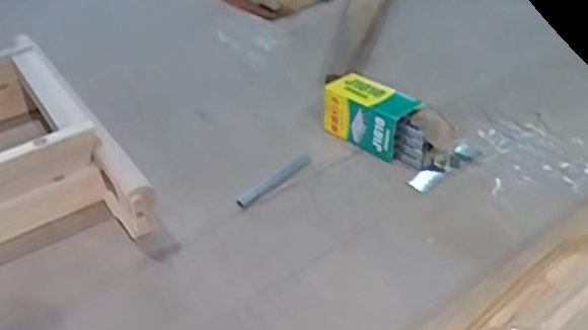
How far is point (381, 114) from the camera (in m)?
0.74
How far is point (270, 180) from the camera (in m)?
0.73
